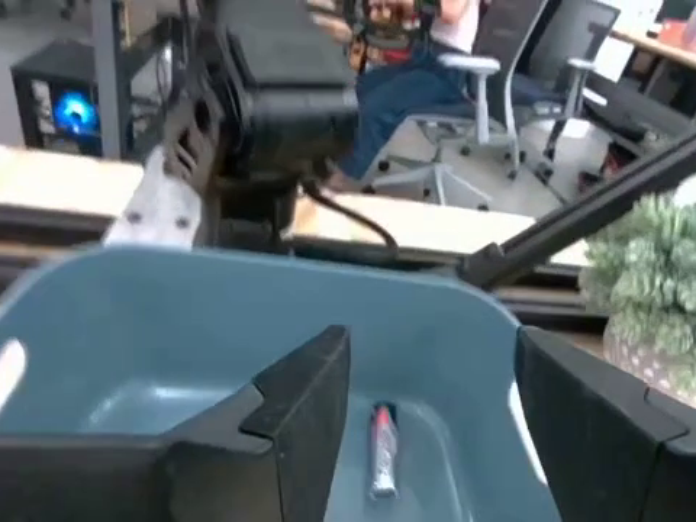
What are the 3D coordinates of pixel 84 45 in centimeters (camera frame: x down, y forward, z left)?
(-78.7, 181.0, 95.6)

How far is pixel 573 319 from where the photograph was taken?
0.343 metres

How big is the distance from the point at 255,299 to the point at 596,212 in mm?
218

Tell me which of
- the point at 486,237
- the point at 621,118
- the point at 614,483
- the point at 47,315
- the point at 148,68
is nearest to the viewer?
the point at 614,483

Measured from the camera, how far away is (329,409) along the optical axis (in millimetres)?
83

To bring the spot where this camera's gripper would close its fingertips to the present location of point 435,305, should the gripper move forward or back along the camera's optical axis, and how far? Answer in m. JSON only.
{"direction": "forward", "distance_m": 0.123}

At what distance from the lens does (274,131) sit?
226 mm

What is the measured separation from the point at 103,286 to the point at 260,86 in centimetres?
11.1

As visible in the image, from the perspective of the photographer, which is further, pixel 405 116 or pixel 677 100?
pixel 677 100

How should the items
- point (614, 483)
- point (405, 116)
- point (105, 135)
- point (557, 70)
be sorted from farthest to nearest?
point (557, 70) > point (405, 116) > point (105, 135) > point (614, 483)

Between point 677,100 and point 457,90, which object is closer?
point 457,90

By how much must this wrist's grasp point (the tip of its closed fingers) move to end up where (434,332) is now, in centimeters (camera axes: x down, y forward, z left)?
(1.6, 12.9, -2.4)

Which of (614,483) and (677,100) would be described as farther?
(677,100)

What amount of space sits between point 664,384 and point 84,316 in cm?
31.8

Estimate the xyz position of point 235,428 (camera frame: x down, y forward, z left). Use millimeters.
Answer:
(22, 63, 15)

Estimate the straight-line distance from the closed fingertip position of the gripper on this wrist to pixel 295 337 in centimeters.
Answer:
13.5

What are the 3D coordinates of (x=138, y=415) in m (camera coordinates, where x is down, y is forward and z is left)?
(0.071, 0.225, 0.096)

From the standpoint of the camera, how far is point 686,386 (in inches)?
10.16

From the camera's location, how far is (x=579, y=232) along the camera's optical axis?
29.5 centimetres

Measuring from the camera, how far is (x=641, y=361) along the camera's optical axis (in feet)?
0.920

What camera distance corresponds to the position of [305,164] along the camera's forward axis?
25.2cm

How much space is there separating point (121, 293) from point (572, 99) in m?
3.123

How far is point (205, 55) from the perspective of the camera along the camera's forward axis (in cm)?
22.8

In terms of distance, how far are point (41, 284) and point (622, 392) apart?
0.197 meters

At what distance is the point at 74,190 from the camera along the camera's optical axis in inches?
14.81

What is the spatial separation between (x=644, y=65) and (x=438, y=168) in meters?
1.901

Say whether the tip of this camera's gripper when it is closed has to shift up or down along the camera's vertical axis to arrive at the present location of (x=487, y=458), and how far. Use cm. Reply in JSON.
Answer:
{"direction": "down", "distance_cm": 7.2}
